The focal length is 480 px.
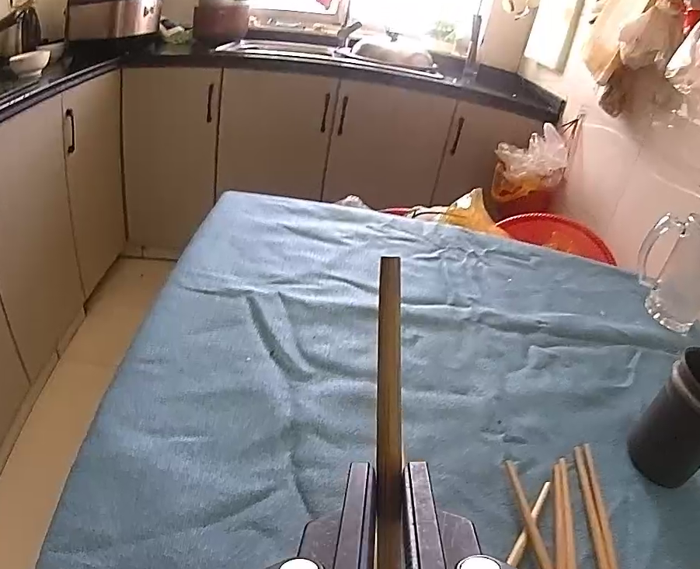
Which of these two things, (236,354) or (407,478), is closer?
(407,478)

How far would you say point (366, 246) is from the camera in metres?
0.560

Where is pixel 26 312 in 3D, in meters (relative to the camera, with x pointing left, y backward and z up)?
(0.851, -1.048, -0.041)

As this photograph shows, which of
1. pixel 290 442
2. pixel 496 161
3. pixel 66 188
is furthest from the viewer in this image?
pixel 496 161

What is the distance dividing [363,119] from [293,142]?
0.776ft

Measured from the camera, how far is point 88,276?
1420mm

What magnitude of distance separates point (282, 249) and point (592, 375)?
35.3cm

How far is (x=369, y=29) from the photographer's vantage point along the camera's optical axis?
1594 millimetres

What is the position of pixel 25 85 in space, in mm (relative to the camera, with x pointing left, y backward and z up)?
(860, -973, 559)

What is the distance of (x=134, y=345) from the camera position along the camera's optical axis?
14.30 inches

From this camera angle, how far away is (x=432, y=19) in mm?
1766

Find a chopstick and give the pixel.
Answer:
(390, 380)

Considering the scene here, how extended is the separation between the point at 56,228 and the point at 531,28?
70.80 inches

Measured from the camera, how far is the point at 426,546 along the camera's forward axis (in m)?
0.078

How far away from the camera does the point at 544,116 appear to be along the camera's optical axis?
140.5 centimetres

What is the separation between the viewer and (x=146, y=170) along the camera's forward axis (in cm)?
154.4

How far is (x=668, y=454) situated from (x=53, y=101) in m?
1.388

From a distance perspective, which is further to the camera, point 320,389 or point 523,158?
point 523,158
